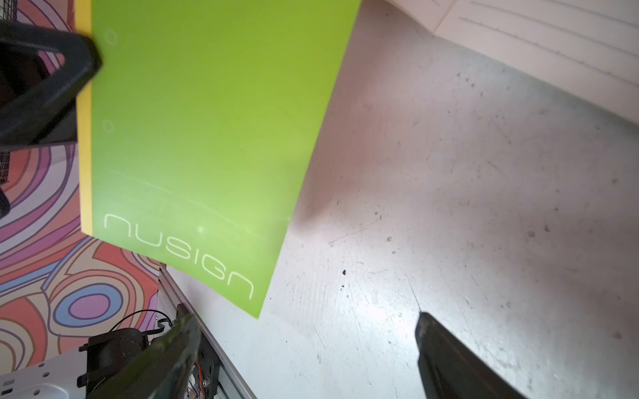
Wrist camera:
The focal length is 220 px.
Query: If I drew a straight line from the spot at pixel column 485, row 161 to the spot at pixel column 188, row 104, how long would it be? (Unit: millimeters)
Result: About 176 millimeters, straight-line.
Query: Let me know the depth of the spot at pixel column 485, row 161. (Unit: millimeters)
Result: About 131 millimeters.
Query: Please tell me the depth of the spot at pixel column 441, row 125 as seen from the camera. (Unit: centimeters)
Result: It's roughly 14.9 centimeters from the lens.
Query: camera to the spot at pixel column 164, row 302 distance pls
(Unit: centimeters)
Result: About 56.7 centimeters.
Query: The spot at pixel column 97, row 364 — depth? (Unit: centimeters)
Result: Close to 31.8 centimeters.
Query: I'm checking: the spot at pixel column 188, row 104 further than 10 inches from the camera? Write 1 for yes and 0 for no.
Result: 0
